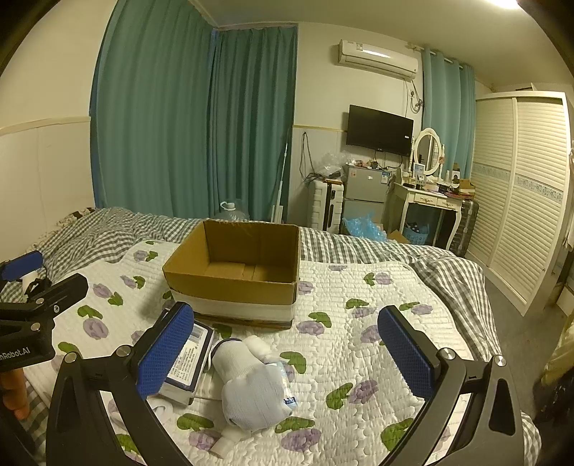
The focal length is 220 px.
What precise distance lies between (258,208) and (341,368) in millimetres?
2237

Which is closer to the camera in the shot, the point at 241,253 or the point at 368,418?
the point at 368,418

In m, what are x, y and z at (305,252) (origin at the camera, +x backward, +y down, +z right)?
(-0.582, 0.031, 0.050)

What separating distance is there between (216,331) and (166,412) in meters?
0.170

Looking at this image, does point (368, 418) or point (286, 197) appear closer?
point (368, 418)

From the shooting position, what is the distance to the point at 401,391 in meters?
0.183

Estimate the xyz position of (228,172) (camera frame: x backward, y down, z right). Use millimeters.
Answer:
(-2269, -741, -628)

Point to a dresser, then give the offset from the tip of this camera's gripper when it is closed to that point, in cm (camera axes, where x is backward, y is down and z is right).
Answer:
(428, 201), offset (-163.1, -40.7, 133.5)

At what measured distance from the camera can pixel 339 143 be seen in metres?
2.034

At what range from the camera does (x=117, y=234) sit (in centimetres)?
49.3

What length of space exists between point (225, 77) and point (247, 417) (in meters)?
2.643

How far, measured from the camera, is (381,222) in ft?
6.786

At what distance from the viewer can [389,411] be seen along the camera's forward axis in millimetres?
164

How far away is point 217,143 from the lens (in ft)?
6.963

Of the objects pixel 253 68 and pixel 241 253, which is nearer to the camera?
pixel 241 253

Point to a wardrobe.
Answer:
(520, 200)

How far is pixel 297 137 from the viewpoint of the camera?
207.0 centimetres

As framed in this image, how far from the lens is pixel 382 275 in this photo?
49.2 centimetres

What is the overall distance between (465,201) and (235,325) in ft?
7.941

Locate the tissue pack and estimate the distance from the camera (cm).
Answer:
(187, 362), 21.5 cm
